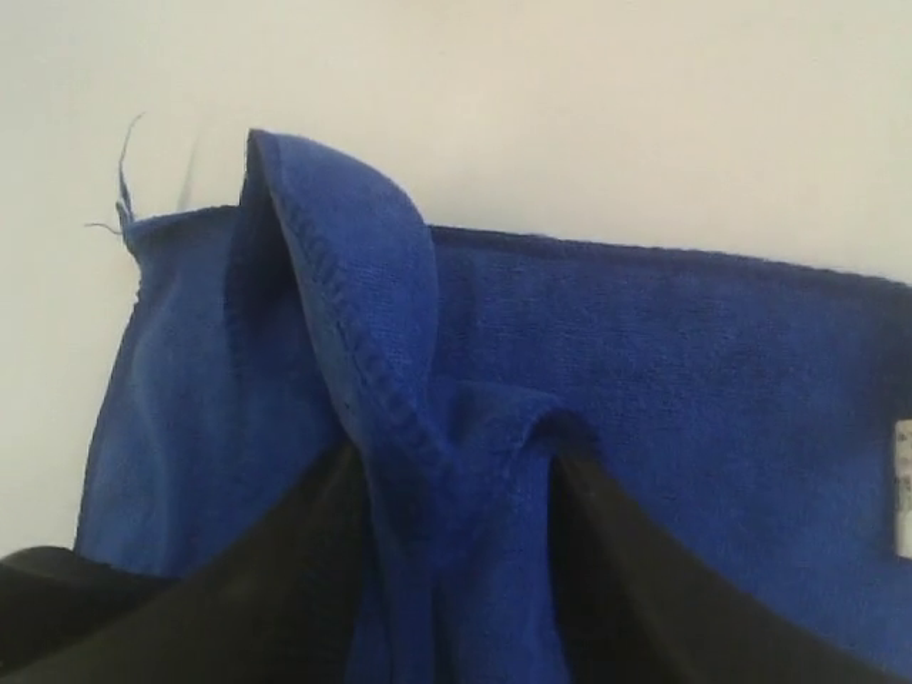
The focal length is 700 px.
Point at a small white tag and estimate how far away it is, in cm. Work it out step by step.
Location: (904, 428)
Edge pixels: (903, 421), (903, 557)
Apparent span = 557 − 421 = 136 px
Physical span ≈ 2.6 cm
Depth = focal length × physical span ÷ apparent span = 700 × 2.6 ÷ 136 = 13.4 cm
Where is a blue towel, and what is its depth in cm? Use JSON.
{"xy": [738, 388], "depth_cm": 15.8}
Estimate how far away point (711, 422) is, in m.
0.16
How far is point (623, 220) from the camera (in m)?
0.18
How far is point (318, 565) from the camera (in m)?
0.09
